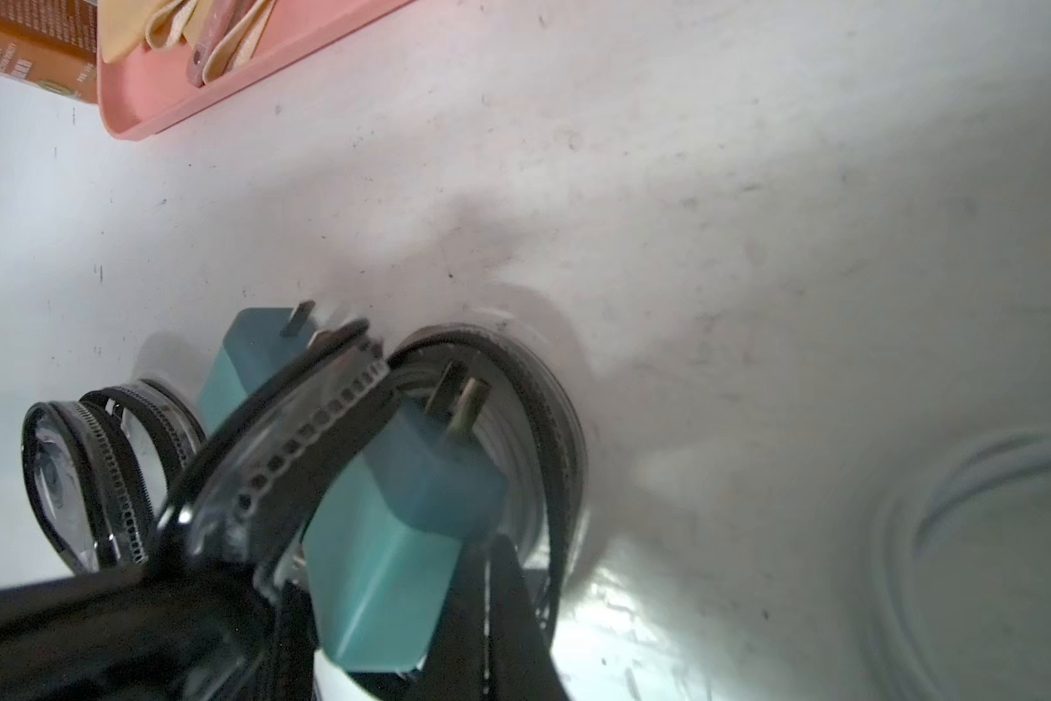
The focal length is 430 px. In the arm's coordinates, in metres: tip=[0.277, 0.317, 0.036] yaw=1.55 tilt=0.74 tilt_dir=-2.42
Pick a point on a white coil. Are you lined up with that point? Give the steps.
White coil: pixel (994, 550)
Where the gripper would land if lowered vertically: (534, 518)
Error right in the picture ≈ 0.085 m
Error up in the picture ≈ 0.012 m, ignoring height (the point only appears below the landing spot because of the viewpoint)
Picture right, in the arm's axes = (cos(yaw), sin(yaw)) = (cos(1.55), sin(1.55)) = (0.021, 1.000)
Picture up, in the arm's axes = (-sin(yaw), cos(yaw)) = (-1.000, 0.021)
Move = error right × picture right + error up × picture up = 0.085 × (0.021, 1.000) + 0.012 × (-1.000, 0.021) = (-0.010, 0.085) m
New position = tip + move = (0.277, 0.317) + (-0.010, 0.085) = (0.267, 0.402) m
Distance to move = √((-0.010)² + 0.085²) = 0.086 m
Lined up (within 0.02 m)? 0.086 ≥ 0.02, so no
